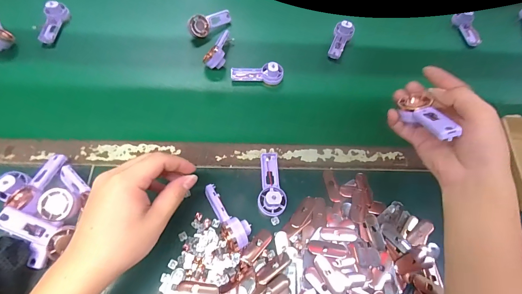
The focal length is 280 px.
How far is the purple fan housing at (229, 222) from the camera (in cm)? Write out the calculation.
Edges: (206, 185), (248, 243)
Real size: about 9.5 cm
Size in the image = sqrt((248 - 206)^2 + (243 - 185)^2) = 72 px
Depth = focal length * real size / size in the image = 280 * 9.5 / 72 = 36.9 cm
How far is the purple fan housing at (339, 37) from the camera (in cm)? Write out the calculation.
Edges: (349, 21), (330, 58)
Real size: about 8.3 cm
Size in the image = sqrt((349 - 330)^2 + (58 - 21)^2) = 42 px
Depth = focal length * real size / size in the image = 280 * 8.3 / 42 = 55.3 cm
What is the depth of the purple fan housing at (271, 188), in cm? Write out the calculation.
Edges: (272, 152), (272, 217)
Real size: about 9.3 cm
Size in the image = 217 - 152 = 65 px
Depth = focal length * real size / size in the image = 280 * 9.3 / 65 = 40.1 cm
